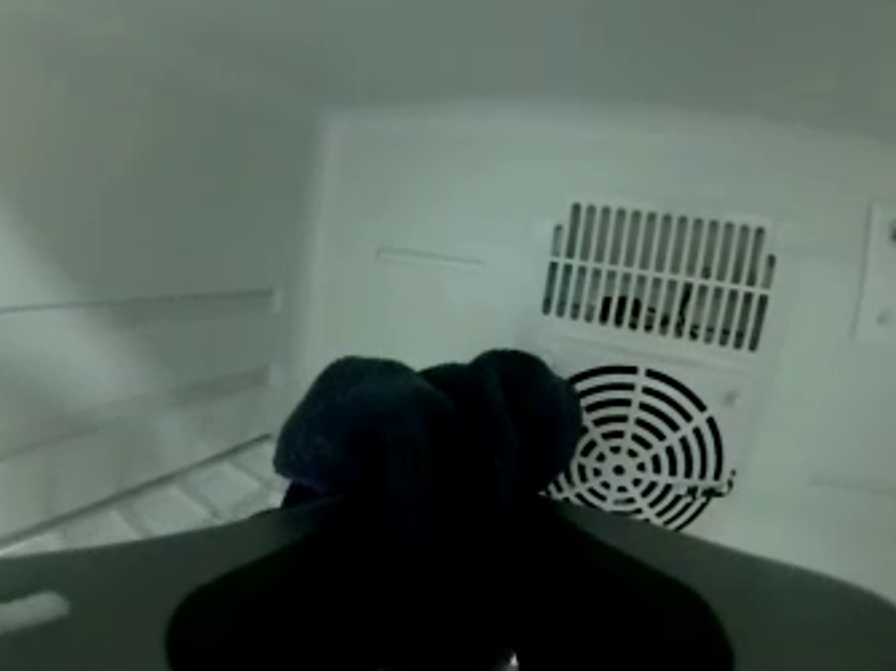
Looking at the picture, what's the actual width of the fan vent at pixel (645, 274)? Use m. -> 0.048
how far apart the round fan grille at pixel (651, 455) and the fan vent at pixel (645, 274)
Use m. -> 0.071
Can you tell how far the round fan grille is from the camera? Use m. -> 0.143
